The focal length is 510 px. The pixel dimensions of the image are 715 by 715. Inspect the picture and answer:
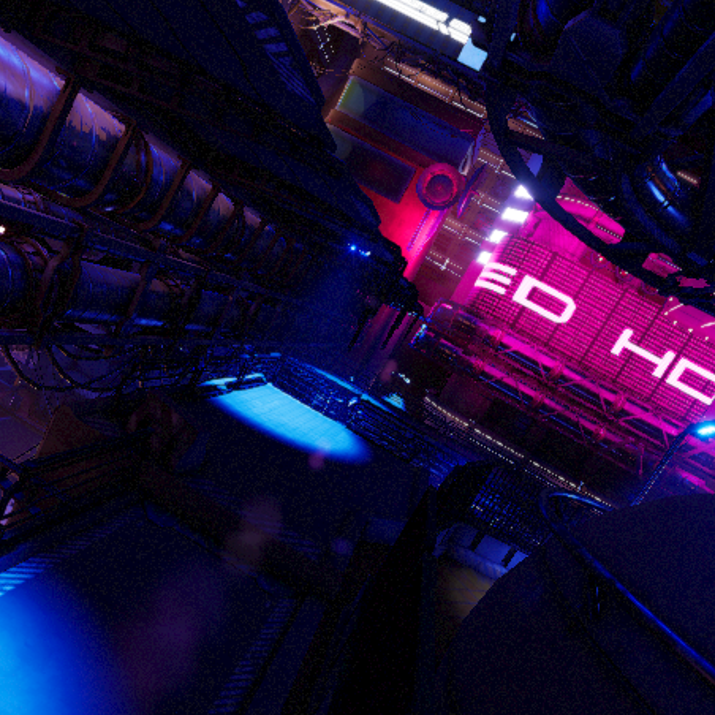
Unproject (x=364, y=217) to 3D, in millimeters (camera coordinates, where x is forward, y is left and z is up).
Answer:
(9584, -131, 2508)

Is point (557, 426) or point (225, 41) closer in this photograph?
point (225, 41)

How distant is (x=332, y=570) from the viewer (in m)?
8.21

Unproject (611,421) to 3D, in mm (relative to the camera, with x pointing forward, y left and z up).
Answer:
(39890, -20204, -5266)

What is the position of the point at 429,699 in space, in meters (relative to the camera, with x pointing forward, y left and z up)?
(2.84, -0.43, -2.06)

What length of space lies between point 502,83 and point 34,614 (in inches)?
363

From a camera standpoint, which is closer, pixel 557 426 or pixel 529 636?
pixel 529 636

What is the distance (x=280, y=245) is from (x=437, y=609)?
13923mm

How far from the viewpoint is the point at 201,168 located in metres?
11.7

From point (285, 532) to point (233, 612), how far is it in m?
1.86

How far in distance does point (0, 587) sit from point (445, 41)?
5228 cm

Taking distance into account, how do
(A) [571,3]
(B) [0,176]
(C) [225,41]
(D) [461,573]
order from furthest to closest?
(D) [461,573]
(B) [0,176]
(A) [571,3]
(C) [225,41]

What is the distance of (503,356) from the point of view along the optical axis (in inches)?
1613

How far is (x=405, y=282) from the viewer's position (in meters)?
17.9

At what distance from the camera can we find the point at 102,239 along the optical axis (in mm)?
10001

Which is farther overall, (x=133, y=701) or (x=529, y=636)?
(x=133, y=701)

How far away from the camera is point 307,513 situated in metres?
9.93

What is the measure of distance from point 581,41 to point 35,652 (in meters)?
8.98

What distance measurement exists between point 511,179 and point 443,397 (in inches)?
1500

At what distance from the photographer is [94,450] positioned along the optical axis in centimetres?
674

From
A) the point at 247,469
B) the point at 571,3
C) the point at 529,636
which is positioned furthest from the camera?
the point at 247,469

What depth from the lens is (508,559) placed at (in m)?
13.1

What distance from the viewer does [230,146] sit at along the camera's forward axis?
402 inches
